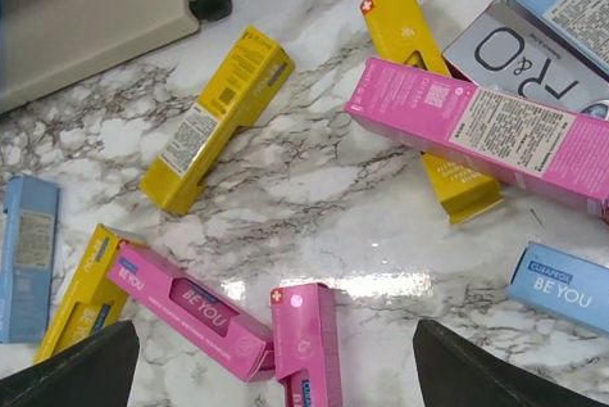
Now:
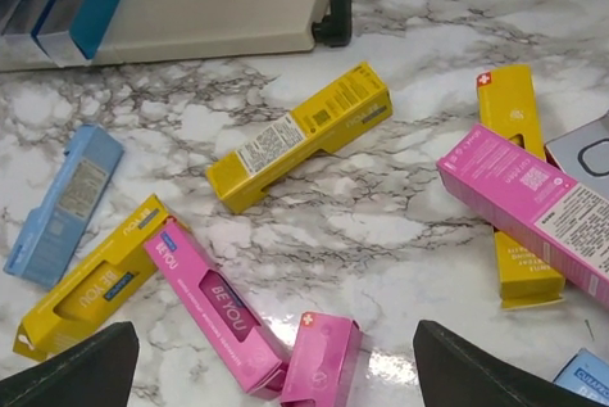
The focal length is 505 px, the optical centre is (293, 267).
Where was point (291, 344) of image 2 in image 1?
[270, 323]
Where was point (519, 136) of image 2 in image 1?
[416, 53]
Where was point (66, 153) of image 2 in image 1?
[4, 211]
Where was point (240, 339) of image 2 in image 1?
[222, 334]
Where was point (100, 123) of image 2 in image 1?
[27, 169]
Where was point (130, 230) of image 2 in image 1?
[89, 266]
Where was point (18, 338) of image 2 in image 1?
hidden
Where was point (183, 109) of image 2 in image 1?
[100, 128]
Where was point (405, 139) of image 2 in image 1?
[315, 88]
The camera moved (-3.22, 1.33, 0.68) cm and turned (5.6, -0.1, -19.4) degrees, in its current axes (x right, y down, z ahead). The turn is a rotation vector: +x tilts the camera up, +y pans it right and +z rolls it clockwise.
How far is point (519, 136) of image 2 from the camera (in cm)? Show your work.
Same point in image 1: (416, 53)
Lens distortion: small
Corrected for the turn = (416, 53) rotated by (-5.6, 0.1, 19.4) degrees = (467, 159)
Shift in x = 467 - 519 = -52 px
Pixels from centre = 467 - 293 = 174 px
Depth = (focal length * move right - pixels from centre * move ahead) / shift = (505 * (-3.22) - 174 * 0.68) / (-52) = (-1626.1 - 118.32) / (-52) = -1744.42 / (-52) = 33.5 cm
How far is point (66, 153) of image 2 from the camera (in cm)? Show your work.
Same point in image 1: (4, 211)
Lens distortion: small
Corrected for the turn = (4, 211) rotated by (-5.6, 0.1, 19.4) degrees = (36, 169)
Shift in x = 36 - 66 = -30 px
Pixels from centre = 36 - 293 = -257 px
Depth = (focal length * move right - pixels from centre * move ahead) / shift = (505 * (-3.22) - (-257) * 0.68) / (-30) = (-1626.1 - (-174.76)) / (-30) = -1451.34 / (-30) = 48.4 cm
